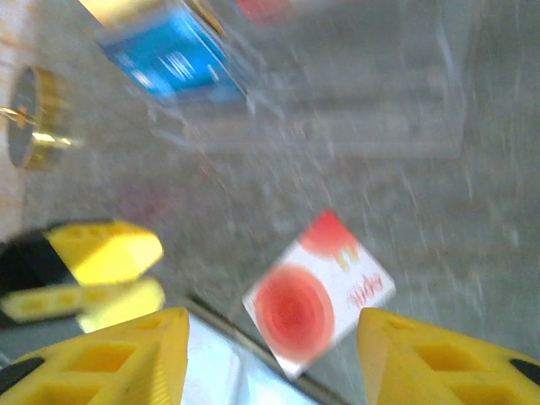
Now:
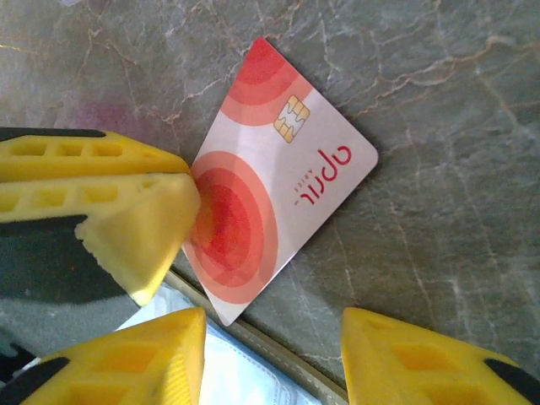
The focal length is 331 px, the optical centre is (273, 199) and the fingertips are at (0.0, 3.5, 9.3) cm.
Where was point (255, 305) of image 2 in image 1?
[315, 367]
